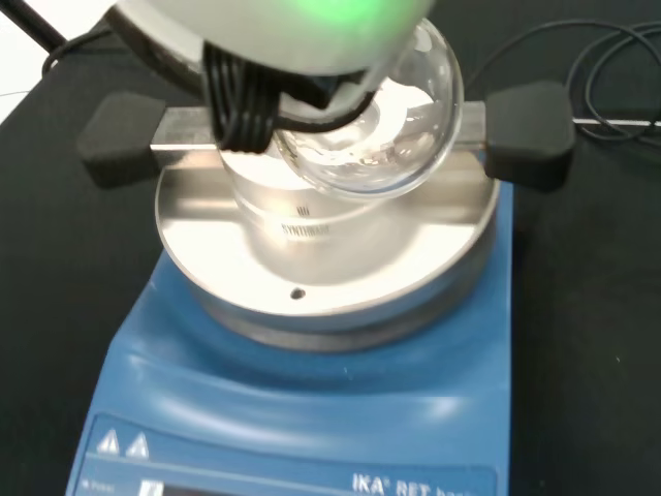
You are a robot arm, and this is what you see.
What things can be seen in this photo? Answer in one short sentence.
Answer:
A blue IKA hotplate device with a round metal top, a clear rounded glass vessel, a metal holder under it, a bar with dark grips, and some black cables are in view.
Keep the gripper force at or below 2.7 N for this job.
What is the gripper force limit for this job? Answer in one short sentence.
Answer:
The gripper force limit is 2.7 N.
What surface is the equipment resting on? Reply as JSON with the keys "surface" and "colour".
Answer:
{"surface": "tabletop", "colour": "black"}
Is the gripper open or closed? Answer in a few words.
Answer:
Can't tell for certain from this view
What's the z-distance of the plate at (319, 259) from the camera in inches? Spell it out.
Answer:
Nine inches
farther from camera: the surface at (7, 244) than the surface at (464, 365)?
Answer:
Yes
